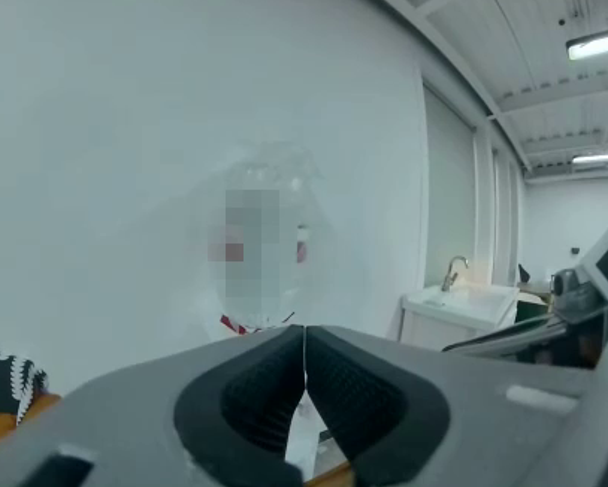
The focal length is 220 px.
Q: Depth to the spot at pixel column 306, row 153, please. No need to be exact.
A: The spot at pixel column 306, row 153 sits about 24 inches away.
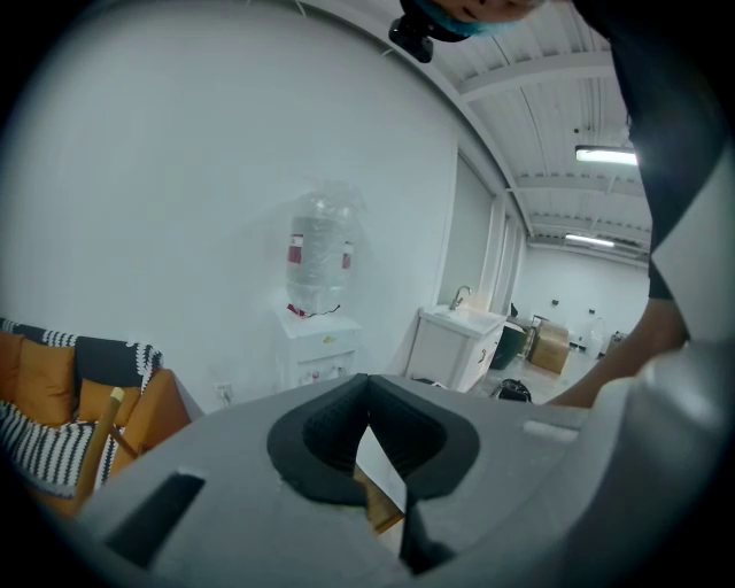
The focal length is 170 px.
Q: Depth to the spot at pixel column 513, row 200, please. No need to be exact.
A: The spot at pixel column 513, row 200 sits about 98 inches away.
